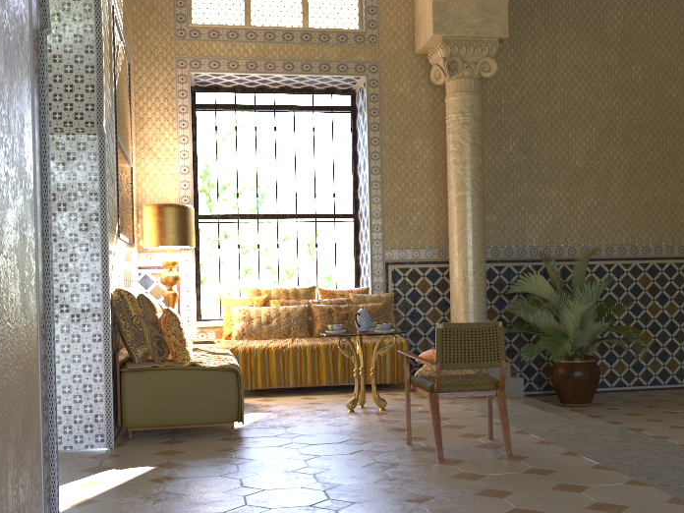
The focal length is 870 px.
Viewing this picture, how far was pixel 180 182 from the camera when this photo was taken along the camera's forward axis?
13731 millimetres

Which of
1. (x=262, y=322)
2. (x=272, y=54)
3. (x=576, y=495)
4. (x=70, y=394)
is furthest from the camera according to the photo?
(x=272, y=54)

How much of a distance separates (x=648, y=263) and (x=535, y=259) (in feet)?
6.82

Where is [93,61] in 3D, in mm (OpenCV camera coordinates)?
(-2427, -1906, 8679)

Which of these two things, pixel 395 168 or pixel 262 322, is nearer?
pixel 262 322

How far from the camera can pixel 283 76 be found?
46.5ft

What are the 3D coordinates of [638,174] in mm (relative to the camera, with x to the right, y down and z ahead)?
(5131, -1418, 15014)

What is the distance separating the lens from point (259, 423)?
10.00 meters

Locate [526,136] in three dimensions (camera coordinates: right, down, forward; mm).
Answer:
(3110, -2026, 14703)

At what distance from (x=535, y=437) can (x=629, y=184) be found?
773cm

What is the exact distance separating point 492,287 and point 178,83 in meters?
6.06

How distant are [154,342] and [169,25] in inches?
254

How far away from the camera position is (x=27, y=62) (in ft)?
15.9

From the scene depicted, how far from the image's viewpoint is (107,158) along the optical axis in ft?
29.9

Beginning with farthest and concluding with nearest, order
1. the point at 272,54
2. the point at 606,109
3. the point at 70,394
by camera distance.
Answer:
the point at 606,109 → the point at 272,54 → the point at 70,394

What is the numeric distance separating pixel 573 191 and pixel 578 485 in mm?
9064

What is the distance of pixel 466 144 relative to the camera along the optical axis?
13.6 meters

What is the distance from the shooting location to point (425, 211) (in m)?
14.4

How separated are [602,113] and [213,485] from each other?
1069 cm

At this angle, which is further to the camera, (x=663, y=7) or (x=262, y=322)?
(x=663, y=7)

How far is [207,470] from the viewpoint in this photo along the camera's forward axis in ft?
24.4

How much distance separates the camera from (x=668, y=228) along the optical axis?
15.1 m

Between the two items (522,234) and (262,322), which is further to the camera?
(522,234)
